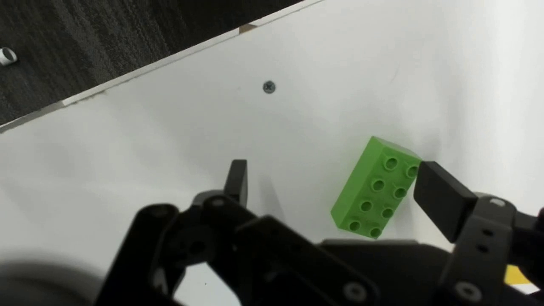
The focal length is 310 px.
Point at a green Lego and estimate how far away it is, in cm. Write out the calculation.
Pixel: (384, 173)
Edge pixels: (352, 231), (399, 146)
Apparent span = √((399 − 352)² + (231 − 146)²) = 97 px
Actual span ≈ 6.5 cm
Distance from the camera = focal length × actual span ÷ apparent span = 310 × 6.5 ÷ 97 = 20.8 cm
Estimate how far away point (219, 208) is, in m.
0.111
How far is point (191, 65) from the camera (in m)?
0.180
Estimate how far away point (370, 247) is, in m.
0.094
